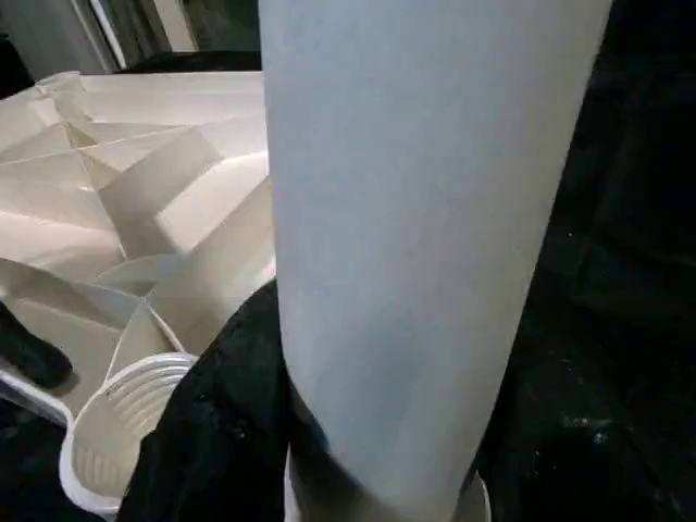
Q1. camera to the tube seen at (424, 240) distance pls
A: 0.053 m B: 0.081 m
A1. A

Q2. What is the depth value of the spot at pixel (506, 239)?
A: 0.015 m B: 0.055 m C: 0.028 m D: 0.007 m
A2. B

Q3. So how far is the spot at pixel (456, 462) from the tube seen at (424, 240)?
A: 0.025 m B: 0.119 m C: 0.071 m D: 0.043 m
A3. D

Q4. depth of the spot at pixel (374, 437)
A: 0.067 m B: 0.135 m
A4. A

